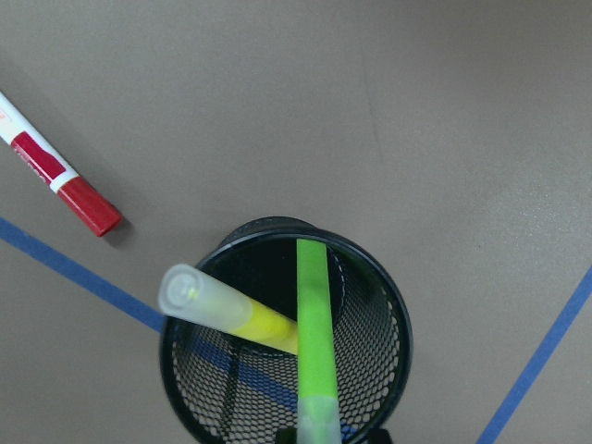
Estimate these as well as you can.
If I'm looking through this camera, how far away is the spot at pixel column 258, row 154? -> The spot at pixel column 258, row 154 sits about 23.9 cm away.
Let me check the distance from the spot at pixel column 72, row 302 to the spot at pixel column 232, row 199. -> Looks like 10.5 cm.
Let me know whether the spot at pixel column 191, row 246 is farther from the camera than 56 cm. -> no
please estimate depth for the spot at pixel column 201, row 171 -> Looks like 23.7 cm.
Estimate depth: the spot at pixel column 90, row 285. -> 23.6 cm or so.
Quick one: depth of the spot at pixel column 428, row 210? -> Maybe 25.0 cm.
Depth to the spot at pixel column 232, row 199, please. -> It's roughly 24.0 cm from the lens.
